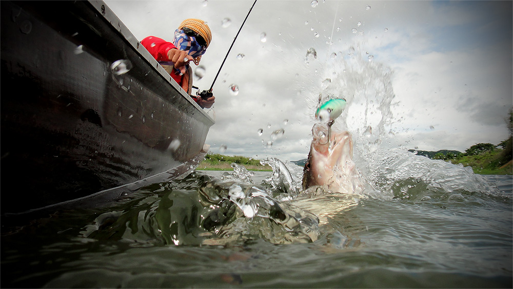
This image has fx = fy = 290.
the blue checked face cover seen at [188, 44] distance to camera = 198.2 cm.
